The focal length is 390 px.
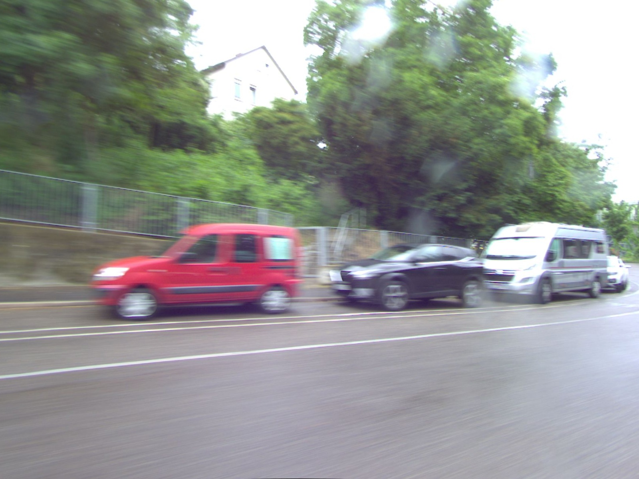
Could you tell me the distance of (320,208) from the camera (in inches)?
703

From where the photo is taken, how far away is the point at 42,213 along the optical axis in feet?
30.9

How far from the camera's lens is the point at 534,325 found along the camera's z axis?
297 inches

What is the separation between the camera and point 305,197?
1615cm

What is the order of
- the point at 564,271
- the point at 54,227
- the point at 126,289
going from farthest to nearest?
the point at 564,271 → the point at 54,227 → the point at 126,289

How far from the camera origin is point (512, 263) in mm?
12182

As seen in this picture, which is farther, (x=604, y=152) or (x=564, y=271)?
(x=604, y=152)

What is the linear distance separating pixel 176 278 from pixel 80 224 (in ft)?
17.2

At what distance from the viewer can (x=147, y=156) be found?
14.6m

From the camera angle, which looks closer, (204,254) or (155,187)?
(204,254)

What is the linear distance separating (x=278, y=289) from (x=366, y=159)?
8946mm

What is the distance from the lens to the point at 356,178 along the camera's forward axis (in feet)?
59.2

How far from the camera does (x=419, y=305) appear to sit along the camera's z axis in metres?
9.52

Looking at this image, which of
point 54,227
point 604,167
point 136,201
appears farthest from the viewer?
point 604,167

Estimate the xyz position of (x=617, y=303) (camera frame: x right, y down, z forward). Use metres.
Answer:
(8.25, 1.71, 11.35)

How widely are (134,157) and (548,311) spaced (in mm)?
13399

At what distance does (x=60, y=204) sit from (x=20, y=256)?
1.81 m

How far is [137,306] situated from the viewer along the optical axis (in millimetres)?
6670

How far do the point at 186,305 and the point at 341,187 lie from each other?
10.9 m

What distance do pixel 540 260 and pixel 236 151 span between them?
11783mm

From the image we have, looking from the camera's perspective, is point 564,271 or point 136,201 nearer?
point 136,201

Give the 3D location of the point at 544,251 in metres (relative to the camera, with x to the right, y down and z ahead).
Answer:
(6.85, 0.36, 12.39)

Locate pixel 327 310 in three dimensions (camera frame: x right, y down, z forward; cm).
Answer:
(16, 143, 821)
